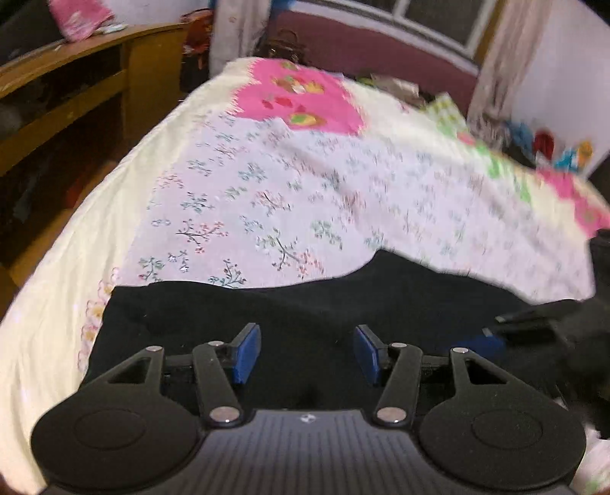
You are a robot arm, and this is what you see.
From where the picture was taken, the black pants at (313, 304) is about 23.8 cm away.
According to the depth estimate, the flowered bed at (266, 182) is 35.4 cm from the camera.
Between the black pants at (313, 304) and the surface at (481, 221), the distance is 40.7 cm.
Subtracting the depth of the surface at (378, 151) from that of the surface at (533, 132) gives 86.3 cm.
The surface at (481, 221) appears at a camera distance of 45.9 cm.
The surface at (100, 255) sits 20.7 cm from the camera.
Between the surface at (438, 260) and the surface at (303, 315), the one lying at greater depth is the surface at (438, 260).
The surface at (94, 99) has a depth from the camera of 46.4 cm.
